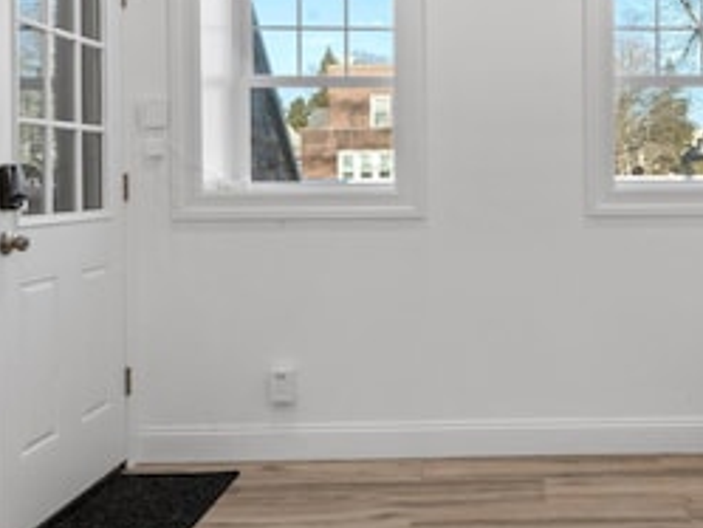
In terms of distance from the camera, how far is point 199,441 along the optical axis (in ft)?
12.9

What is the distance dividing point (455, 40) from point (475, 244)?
0.78m

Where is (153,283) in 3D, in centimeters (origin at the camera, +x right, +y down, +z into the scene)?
(-72, 6, 390)

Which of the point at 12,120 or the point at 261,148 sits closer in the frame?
the point at 12,120

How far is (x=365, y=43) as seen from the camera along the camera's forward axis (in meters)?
3.91

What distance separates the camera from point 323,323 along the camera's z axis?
381 cm

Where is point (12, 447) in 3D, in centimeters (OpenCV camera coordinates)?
(-95, 52, 308)

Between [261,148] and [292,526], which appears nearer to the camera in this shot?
[292,526]

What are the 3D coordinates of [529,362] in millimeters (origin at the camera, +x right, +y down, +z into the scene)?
(694, 380, 3706)

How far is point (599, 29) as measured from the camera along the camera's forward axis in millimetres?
3512

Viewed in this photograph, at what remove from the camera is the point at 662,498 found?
10.4ft

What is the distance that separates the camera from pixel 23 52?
10.1 feet

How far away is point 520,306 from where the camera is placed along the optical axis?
12.1 ft

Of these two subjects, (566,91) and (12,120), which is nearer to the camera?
(12,120)

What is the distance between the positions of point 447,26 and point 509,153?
1.78 feet

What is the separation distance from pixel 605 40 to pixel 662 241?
0.80m

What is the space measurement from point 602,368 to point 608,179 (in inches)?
28.9

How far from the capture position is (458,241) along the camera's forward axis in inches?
146

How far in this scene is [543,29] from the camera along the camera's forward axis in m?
3.56

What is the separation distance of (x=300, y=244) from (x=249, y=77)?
0.72m

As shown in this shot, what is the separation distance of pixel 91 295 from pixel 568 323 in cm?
172
